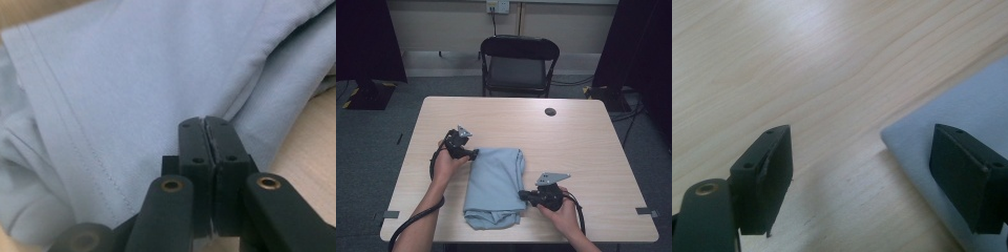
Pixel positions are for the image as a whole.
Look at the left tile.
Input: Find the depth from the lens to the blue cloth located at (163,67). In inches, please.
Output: Approx. 5.5 in
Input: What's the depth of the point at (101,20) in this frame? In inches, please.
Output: Approx. 7.1 in
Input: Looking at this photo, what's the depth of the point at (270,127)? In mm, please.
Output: Approx. 93 mm
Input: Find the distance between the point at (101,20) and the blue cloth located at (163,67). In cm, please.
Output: Approx. 7.0 cm
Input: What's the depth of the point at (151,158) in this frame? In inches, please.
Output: Approx. 3.7 in
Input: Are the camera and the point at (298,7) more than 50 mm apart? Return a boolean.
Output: True
